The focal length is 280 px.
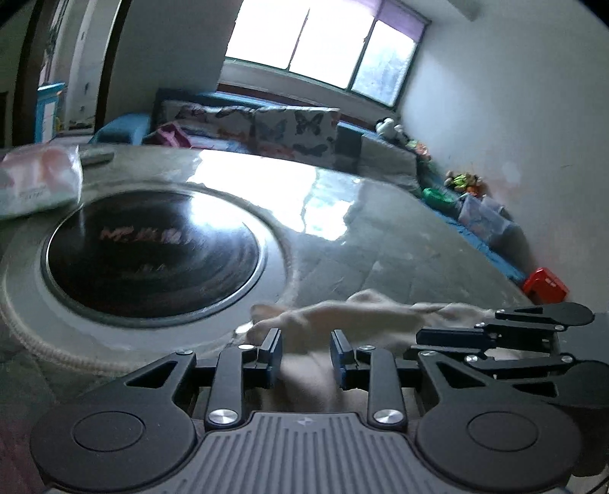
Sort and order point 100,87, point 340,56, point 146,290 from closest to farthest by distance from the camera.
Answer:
point 146,290
point 100,87
point 340,56

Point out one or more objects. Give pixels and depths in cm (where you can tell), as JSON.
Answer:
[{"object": "round marble table", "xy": [381, 236], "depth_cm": 42.1}, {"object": "red stool", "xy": [544, 283], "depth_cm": 131.7}, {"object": "black round hotplate", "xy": [152, 251], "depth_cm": 23.9}, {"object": "cream garment", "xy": [343, 315], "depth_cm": 19.3}, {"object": "plastic tissue pack", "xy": [38, 182]}]

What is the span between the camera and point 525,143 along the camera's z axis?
62.88 inches

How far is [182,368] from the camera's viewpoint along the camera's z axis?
0.080 m

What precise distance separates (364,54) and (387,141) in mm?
1205

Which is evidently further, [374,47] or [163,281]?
[374,47]

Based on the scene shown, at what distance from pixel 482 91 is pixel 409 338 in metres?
2.811

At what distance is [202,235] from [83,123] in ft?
14.151

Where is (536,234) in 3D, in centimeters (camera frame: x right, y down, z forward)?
(173.0, -24.5, 160.9)

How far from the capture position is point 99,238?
0.224 m

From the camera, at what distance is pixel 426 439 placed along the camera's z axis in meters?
0.049

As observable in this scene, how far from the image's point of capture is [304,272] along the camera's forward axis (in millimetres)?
276

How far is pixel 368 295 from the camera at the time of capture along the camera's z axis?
0.238 meters

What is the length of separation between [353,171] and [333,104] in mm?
994

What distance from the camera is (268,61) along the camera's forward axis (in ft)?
7.190

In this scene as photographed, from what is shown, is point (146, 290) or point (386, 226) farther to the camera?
point (386, 226)

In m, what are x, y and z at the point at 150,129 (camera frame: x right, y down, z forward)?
(-0.955, -0.840, 1.384)

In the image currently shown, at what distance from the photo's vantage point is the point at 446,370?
8.4 cm
